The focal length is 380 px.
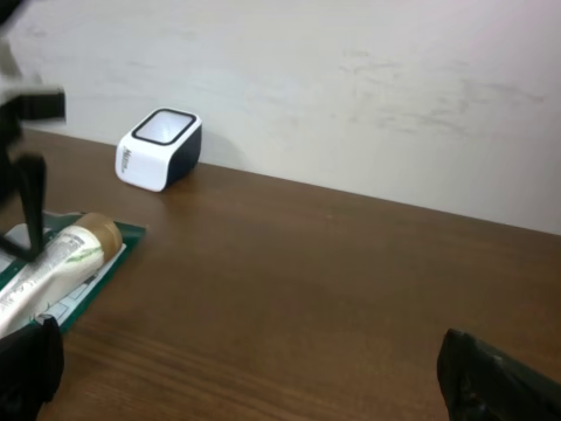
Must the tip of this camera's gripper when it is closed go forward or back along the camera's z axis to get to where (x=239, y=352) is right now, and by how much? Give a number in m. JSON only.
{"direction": "forward", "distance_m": 0.219}

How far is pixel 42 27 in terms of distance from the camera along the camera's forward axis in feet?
1.958

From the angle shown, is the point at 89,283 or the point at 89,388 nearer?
the point at 89,388

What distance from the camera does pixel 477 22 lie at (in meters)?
0.517

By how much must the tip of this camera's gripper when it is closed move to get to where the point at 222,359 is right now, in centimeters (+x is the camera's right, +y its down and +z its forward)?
(-3.7, 8.6, 20.9)

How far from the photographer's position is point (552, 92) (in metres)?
0.540

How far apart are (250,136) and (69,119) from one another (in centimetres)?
34.4

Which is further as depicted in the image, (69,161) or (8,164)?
(69,161)

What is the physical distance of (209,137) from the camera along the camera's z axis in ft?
2.086

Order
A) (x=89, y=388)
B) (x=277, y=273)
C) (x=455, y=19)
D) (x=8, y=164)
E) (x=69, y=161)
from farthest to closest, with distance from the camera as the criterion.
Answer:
(x=69, y=161) > (x=455, y=19) > (x=277, y=273) > (x=89, y=388) > (x=8, y=164)

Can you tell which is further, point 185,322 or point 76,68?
point 76,68

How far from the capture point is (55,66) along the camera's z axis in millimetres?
621

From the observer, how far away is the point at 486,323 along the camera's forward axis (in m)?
0.402

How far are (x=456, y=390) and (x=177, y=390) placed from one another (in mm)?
235

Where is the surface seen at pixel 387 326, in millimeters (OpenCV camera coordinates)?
(100, 110, 370)

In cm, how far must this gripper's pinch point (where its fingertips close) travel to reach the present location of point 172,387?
21.4

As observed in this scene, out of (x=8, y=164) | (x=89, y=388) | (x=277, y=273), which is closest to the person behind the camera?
(x=8, y=164)

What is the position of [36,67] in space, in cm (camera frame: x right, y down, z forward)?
(-43.2, -25.5, 62.6)

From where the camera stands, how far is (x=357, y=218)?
562 millimetres

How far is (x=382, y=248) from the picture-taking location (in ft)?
1.628

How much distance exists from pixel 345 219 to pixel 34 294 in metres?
0.397

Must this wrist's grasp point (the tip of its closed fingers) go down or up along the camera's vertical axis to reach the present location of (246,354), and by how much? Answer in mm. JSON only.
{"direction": "down", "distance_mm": 85}

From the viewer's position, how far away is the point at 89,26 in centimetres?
58.5

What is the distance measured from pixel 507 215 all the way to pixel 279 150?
0.365m

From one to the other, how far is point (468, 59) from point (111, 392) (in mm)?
572

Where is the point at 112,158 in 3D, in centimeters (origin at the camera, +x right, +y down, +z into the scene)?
(-28.4, -8.8, 61.6)

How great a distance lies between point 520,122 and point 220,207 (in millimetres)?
434
